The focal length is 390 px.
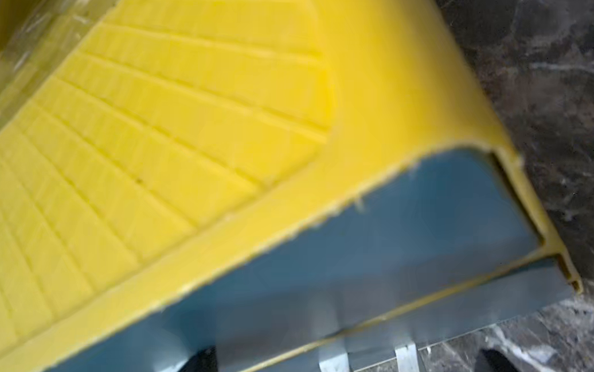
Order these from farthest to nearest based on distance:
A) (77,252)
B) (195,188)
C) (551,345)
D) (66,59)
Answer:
(551,345), (66,59), (77,252), (195,188)

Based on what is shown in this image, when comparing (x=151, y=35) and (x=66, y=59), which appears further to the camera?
(x=66, y=59)

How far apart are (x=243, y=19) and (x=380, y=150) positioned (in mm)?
42

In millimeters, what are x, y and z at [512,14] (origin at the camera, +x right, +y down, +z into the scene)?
(161, -119, 262)

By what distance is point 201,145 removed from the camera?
0.069 m

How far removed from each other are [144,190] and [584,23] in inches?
11.25

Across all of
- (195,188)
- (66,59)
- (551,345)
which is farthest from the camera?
(551,345)

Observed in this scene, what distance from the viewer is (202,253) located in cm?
5.9

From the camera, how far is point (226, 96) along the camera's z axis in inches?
2.68

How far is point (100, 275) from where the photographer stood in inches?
3.20

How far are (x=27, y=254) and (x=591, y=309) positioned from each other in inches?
9.74

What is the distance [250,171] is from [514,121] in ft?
0.799

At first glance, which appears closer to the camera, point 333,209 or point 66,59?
point 333,209

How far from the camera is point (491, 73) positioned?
10.32 inches

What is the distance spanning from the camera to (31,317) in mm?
94

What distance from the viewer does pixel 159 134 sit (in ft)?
0.263

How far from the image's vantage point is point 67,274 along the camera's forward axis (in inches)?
3.50

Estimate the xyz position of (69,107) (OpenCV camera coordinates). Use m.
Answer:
(-0.064, -0.021, 0.115)

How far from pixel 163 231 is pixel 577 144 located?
0.806 ft

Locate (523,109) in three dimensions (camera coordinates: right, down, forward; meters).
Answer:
(0.154, -0.048, 0.242)

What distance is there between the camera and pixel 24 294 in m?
0.099

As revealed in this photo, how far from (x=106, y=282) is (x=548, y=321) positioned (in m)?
0.226

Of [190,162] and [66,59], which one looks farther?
[66,59]
